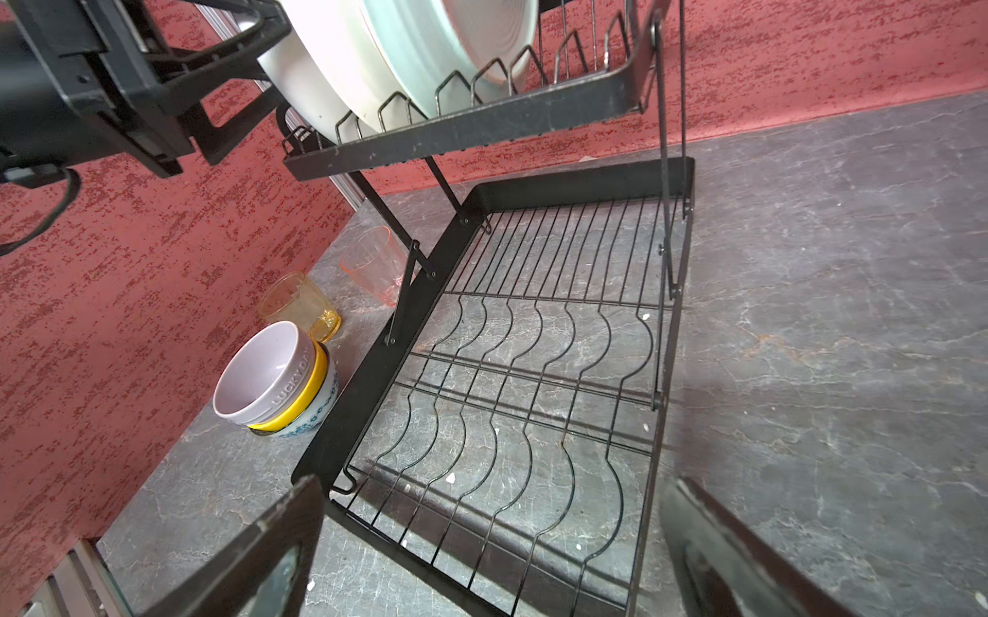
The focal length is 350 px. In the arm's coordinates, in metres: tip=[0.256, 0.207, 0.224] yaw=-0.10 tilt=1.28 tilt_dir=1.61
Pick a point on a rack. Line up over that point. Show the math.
Rack: pixel (369, 373)
Where the gripper would land: (618, 596)
Offset right in the image: about -0.203 m
Offset up in the image: about 0.182 m
Image right, in the arm's axes = (cos(yaw), sin(yaw)) = (cos(-0.10), sin(-0.10)) = (0.995, -0.100)
Image up, in the arm's axes = (-sin(yaw), cos(yaw)) = (0.100, 0.995)
Move = offset right * image right + offset up * image up = -0.203 * (0.995, -0.100) + 0.182 * (0.100, 0.995) = (-0.184, 0.201) m
New position = tip + move = (0.256, 0.207) + (-0.184, 0.201) = (0.072, 0.408) m
Distance to move = sqrt((-0.184)^2 + 0.201^2) = 0.273 m
Lined up already (within 0.02 m)? 0.273 >= 0.02, so no
